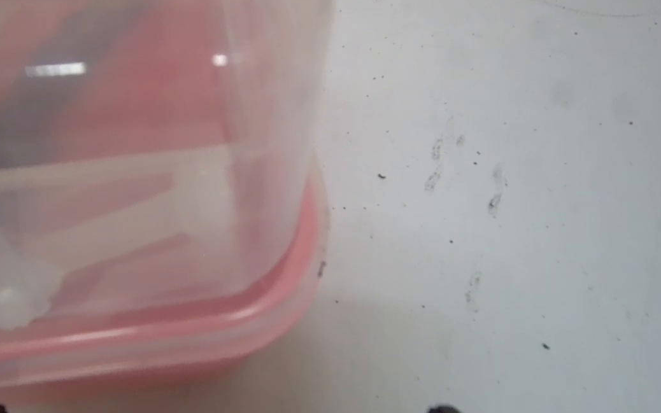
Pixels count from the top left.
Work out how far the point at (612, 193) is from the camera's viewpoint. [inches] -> ~8.3 inches.
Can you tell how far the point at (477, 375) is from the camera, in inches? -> ~6.3 inches.
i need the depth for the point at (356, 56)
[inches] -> ~8.9 inches.
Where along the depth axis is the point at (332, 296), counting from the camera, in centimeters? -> ~16.2 centimeters.
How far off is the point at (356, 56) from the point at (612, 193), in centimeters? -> ~12.0 centimeters.
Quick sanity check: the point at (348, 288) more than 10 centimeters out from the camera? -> Yes.
